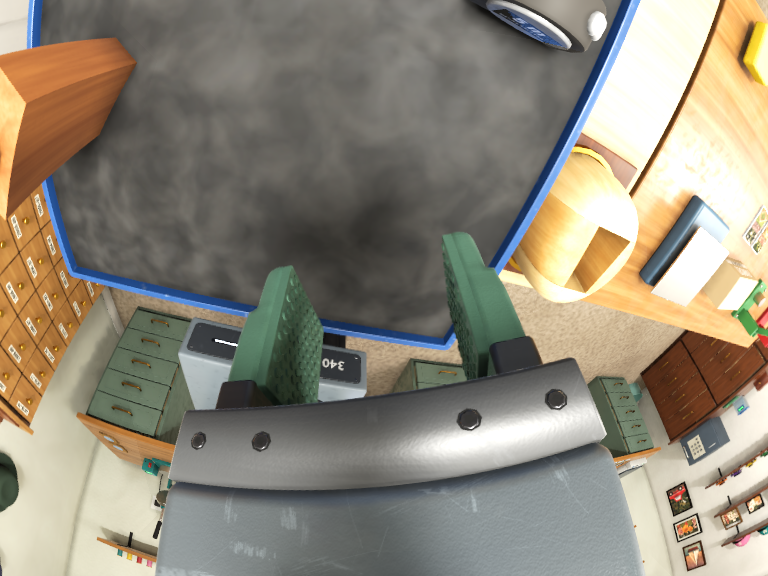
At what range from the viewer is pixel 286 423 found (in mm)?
66

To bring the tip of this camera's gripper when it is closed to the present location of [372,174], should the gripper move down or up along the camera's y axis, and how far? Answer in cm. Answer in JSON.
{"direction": "up", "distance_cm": 8.3}

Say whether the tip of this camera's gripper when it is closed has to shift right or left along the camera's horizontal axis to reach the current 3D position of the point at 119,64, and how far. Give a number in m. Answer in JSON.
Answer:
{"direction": "left", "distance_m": 0.174}

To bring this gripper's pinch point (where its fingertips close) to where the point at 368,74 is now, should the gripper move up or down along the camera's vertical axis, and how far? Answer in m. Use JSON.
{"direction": "up", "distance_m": 0.138}

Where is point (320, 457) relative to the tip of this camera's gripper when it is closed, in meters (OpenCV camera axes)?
(-0.009, 0.033, -0.073)

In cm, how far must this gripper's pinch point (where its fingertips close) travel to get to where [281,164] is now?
15.0

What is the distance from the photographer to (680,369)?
2.034 meters

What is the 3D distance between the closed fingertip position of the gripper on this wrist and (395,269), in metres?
0.170

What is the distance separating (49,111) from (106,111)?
0.090 meters

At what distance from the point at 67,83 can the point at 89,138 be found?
9.7 cm

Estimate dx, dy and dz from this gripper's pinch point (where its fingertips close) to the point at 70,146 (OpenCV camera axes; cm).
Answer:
(-22.0, -10.0, 1.7)

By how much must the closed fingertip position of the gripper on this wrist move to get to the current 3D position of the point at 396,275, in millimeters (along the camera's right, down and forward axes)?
(15, -11, 173)

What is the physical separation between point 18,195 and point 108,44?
11.8 centimetres

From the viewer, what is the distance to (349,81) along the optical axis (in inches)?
7.47

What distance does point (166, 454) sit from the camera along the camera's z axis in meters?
1.195

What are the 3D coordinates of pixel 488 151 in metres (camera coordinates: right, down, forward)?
(0.077, -0.101, 0.226)

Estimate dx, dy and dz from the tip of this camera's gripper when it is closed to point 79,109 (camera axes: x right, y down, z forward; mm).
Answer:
(-190, -113, -3)

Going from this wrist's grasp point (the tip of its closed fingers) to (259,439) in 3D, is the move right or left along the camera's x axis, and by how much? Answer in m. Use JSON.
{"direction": "left", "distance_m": 0.023}

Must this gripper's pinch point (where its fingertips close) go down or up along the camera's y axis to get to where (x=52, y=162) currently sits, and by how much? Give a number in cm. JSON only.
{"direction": "up", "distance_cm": 8.4}

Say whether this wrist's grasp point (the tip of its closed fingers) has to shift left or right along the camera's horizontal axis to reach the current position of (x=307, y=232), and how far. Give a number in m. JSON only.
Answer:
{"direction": "left", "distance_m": 0.060}
